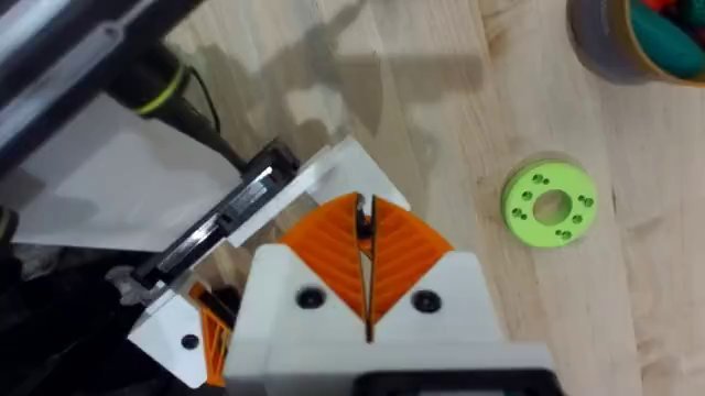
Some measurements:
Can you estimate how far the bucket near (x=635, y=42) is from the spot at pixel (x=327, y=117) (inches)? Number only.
9.7
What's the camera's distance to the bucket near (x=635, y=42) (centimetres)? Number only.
27.3
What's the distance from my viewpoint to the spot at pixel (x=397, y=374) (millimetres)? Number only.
104
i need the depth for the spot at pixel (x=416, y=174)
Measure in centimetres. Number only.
40.2
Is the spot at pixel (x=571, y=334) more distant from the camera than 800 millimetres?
no
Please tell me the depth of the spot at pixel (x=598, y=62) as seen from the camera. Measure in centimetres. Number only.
35.4
